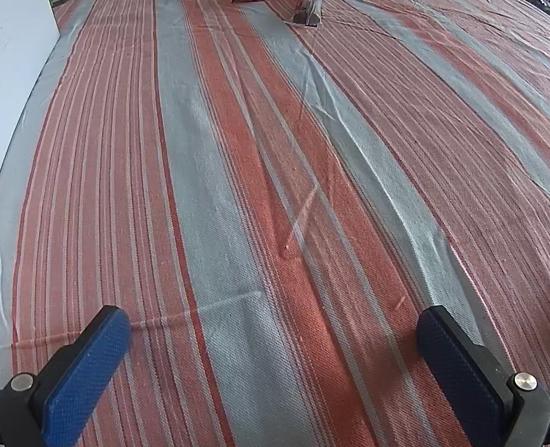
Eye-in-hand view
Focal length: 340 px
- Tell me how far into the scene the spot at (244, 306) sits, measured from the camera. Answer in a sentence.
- The picture puts the spot at (244, 306) at a depth of 0.117 m.
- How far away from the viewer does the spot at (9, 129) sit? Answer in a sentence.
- The distance between the lens and the spot at (9, 129) is 0.169 m.
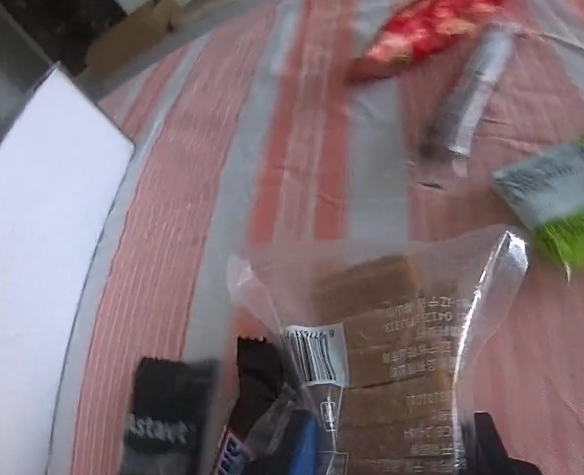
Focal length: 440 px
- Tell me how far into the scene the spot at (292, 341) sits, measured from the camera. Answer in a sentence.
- The picture puts the spot at (292, 341) at a depth of 0.122 m.
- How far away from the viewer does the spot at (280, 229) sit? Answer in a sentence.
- The distance between the lens and the spot at (280, 229) is 0.195 m.
